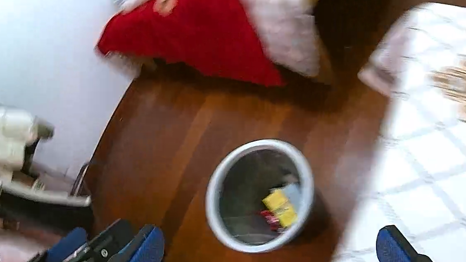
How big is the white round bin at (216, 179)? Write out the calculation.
Physical size ≈ 24.1 cm
Edges: (260, 139), (260, 253)
Size in the image = 253 − 139 = 114 px
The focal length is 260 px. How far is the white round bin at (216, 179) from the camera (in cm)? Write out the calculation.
Depth = focal length × physical size / size in the image = 260 × 24.1 / 114 = 55.0 cm
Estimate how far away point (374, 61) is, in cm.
45.5
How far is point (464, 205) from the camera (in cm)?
20.2
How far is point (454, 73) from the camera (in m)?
0.253
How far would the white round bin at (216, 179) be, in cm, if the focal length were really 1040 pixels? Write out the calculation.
Depth = focal length × physical size / size in the image = 1040 × 24.1 / 114 = 219.9 cm
